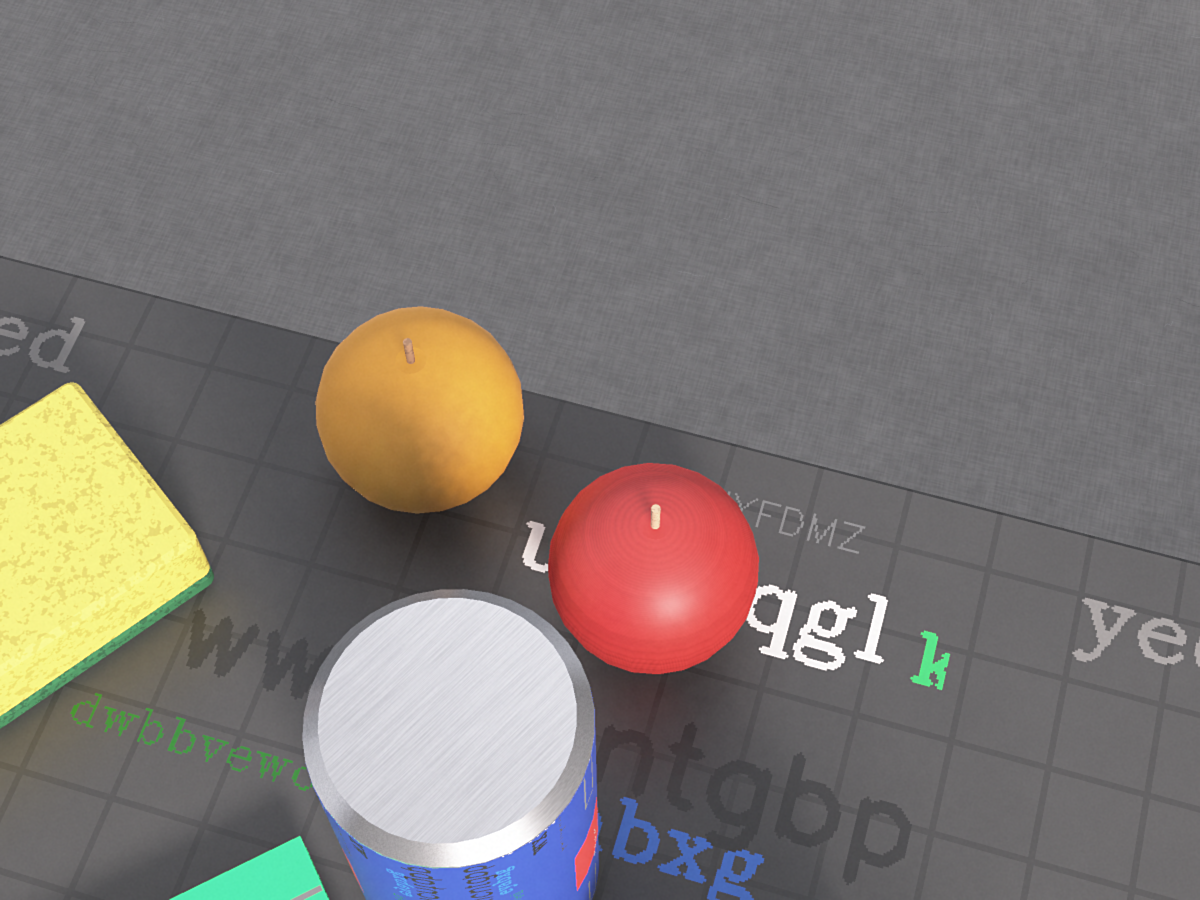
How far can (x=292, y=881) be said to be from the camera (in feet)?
1.631

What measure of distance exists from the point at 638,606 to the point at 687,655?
0.023m

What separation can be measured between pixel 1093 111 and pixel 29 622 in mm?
1307

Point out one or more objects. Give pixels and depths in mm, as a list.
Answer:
- can [457, 752]: 400 mm

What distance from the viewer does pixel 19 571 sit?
1.716 feet

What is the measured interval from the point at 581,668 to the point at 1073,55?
4.510 ft

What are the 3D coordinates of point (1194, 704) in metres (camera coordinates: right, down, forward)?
(0.175, 0.075, 0.533)

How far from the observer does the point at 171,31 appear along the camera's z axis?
167.1 centimetres

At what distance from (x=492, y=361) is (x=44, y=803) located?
7.16 inches

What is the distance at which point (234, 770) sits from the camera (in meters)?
0.525

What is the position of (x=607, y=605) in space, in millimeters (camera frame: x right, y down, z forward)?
(2, 43, 498)

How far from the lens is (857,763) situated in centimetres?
52.5

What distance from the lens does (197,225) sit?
156.6cm

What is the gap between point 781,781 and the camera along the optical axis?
52.2 cm

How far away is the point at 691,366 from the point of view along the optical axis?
4.903ft

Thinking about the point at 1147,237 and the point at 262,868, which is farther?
the point at 1147,237

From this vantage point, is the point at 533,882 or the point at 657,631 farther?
the point at 657,631
